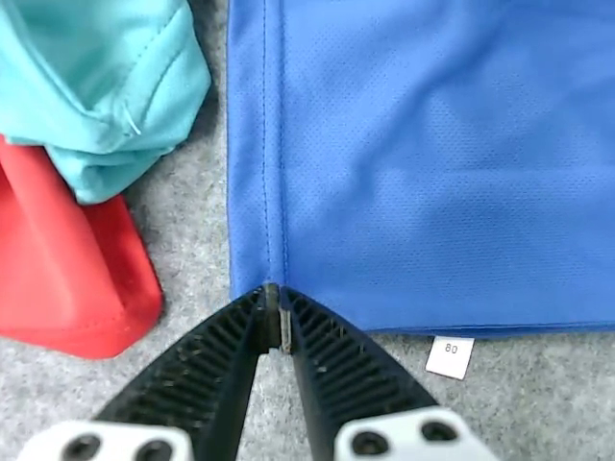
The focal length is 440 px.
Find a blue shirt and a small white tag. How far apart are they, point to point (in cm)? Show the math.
Blue shirt: at (432, 164), depth ~ 14.6 cm
Small white tag: at (451, 355), depth ~ 15.2 cm
Difference across the image ~ 6.6 cm
Depth difference = 15.2 - 14.6 = 0.6 cm
Total distance = sqrt(difference across the image**2 + depth difference**2) = sqrt(6.6**2 + 0.6**2) = 6.6 cm
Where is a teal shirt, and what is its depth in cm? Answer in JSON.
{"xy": [95, 86], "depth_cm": 12.2}
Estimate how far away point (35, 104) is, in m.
0.109
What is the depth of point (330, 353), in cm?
9.6
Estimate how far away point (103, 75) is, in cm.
12.5
